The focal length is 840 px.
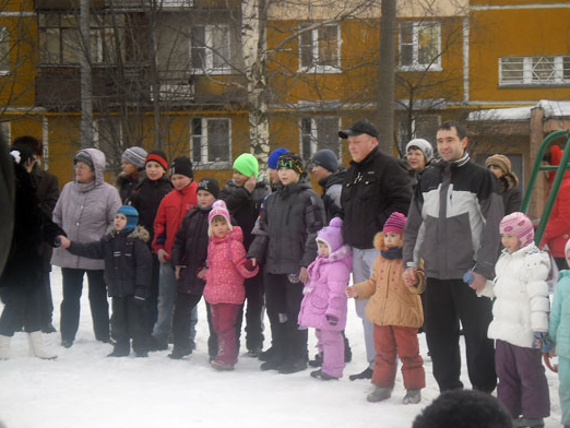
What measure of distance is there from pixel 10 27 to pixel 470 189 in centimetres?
853

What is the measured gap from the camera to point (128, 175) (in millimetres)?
8250

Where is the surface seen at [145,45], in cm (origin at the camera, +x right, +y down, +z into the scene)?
(-296, -358, 1791)

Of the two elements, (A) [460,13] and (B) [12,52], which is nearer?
(B) [12,52]

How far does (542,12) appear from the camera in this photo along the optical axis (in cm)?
2554

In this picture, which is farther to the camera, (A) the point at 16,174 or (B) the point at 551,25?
(B) the point at 551,25

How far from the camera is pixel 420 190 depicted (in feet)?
18.2

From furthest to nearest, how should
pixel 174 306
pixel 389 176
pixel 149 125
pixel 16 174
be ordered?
pixel 149 125, pixel 174 306, pixel 389 176, pixel 16 174

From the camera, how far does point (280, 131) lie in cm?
2274

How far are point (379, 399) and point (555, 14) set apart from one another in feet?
73.9

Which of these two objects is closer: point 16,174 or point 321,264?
point 16,174

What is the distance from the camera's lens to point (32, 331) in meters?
6.77

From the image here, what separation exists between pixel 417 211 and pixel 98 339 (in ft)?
11.6

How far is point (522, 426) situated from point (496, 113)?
17.7 m

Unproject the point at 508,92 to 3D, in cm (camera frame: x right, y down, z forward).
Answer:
(681, -371, 2557)

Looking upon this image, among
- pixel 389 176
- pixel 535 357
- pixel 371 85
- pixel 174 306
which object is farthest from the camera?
pixel 371 85

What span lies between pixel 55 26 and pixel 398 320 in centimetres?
2035

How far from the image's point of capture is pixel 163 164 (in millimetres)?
7928

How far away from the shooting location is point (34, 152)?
741 cm

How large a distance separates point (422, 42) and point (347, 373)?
17.2 m

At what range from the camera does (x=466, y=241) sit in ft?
17.2

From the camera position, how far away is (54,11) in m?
23.5

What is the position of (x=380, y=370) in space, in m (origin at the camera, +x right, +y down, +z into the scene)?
(0.65, 1.06, 5.70)
